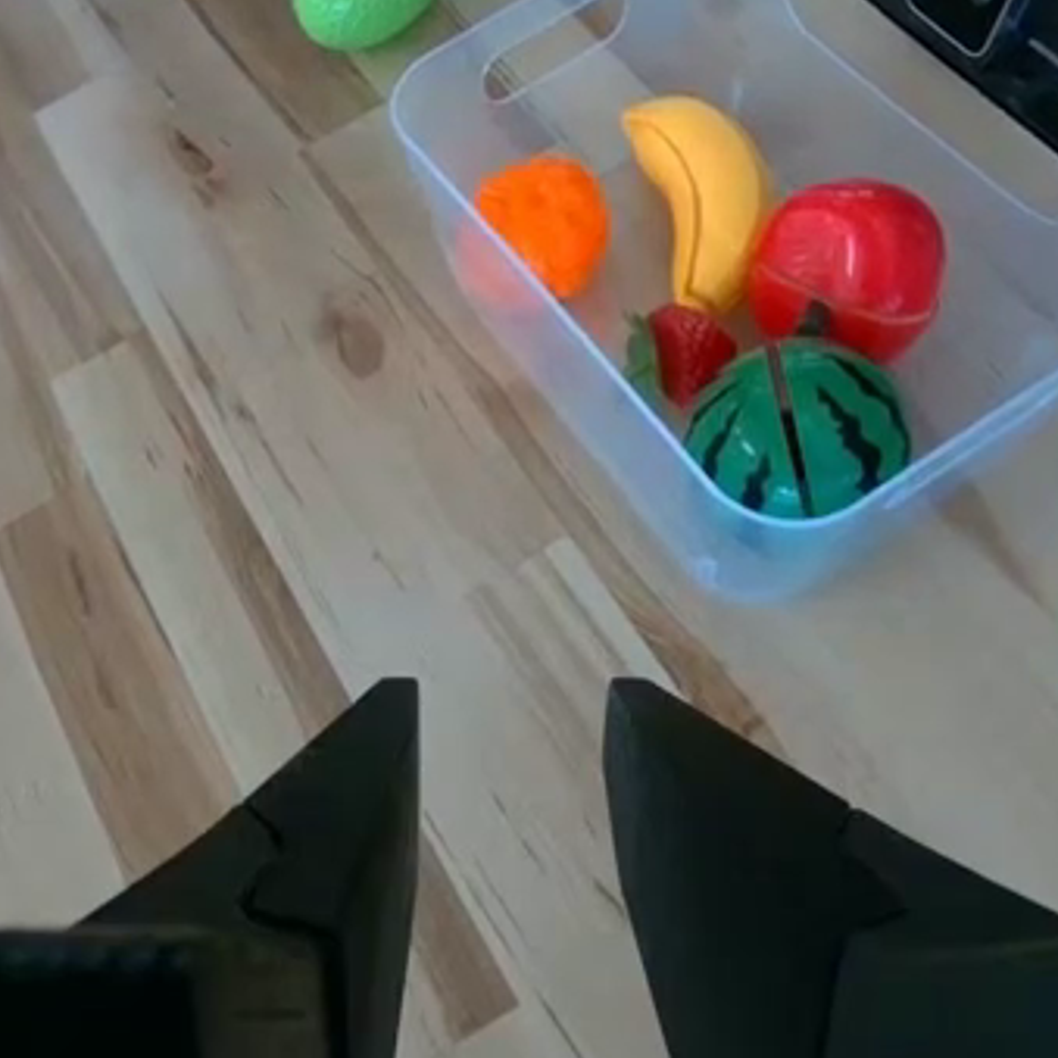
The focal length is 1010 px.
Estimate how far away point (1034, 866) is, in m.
0.27
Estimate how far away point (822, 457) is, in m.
0.27
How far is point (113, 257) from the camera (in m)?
0.41
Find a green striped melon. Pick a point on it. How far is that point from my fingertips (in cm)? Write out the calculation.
Where the fingertips would meet: at (533, 734), depth: about 11.0 cm
Green striped melon: at (800, 432), depth: about 27.6 cm
Ahead = object depth - fingertip depth = 27.6 - 11.0 = 16.6 cm
Right of the fingertips: about 8.9 cm
Down from the fingertips: about -5.3 cm
Straight-line distance = sqrt(ahead^2 + right^2 + down^2) = sqrt(16.6^2 + 8.9^2 + (-5.3)^2) = 19.6 cm
